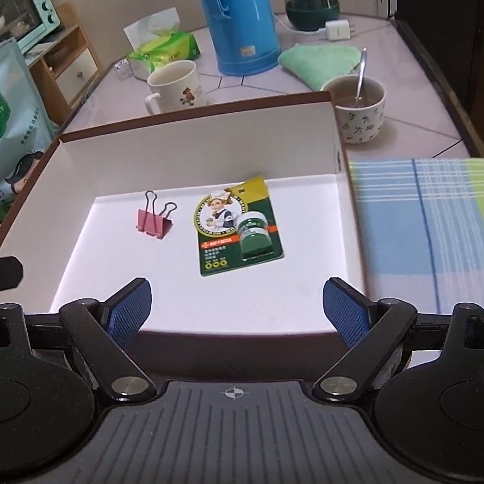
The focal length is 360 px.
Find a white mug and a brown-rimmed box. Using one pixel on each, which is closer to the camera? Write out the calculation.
White mug: pixel (178, 85), depth: about 51.8 cm
Brown-rimmed box: pixel (203, 142), depth: about 40.0 cm
Compare the depths: 40.0 < 51.8
Closer: brown-rimmed box
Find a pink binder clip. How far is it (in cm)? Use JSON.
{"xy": [155, 223], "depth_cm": 41.3}
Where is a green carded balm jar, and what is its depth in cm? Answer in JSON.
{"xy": [243, 232], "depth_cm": 35.5}
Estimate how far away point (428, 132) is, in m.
0.44
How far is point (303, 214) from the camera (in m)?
0.39
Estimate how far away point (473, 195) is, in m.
0.35
